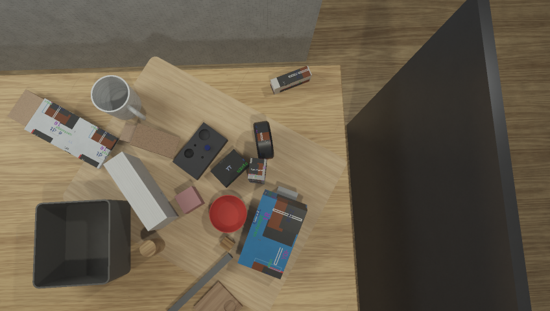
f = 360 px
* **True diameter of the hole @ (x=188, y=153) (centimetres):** 2 centimetres
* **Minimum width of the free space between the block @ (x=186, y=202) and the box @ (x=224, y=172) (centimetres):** 5 centimetres
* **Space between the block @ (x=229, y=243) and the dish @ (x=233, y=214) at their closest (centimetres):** 1 centimetre
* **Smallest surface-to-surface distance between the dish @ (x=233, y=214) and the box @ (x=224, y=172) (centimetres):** 2 centimetres
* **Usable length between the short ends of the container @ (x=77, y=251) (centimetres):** 16 centimetres
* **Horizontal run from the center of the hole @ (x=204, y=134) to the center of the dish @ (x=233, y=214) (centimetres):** 19 centimetres
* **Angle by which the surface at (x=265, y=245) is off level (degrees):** 17 degrees
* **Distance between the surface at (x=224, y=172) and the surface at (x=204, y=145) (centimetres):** 8 centimetres
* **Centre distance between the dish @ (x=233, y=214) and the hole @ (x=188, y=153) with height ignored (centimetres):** 16 centimetres
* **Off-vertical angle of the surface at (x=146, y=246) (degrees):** 90 degrees
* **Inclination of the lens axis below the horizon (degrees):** 82 degrees
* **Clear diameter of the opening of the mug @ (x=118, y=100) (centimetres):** 7 centimetres
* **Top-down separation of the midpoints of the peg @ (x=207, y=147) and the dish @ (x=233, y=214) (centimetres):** 16 centimetres
